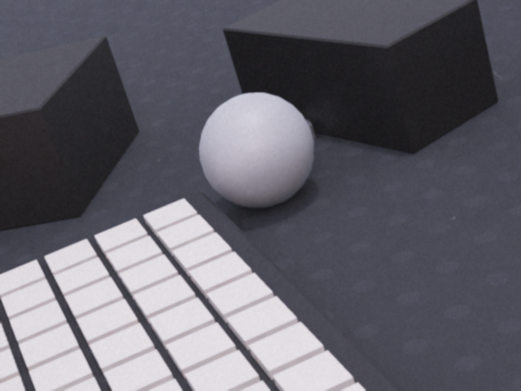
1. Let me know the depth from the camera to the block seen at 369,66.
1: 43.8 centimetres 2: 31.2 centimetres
1
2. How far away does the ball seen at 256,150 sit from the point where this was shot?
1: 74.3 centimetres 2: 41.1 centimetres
2
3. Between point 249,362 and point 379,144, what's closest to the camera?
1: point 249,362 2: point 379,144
1
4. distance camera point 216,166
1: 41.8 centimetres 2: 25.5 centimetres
1
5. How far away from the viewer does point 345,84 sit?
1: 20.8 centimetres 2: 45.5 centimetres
2
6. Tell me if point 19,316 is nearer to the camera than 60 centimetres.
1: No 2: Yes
2
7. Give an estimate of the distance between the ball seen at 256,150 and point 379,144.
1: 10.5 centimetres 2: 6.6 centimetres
2
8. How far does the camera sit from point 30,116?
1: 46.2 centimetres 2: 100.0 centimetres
1
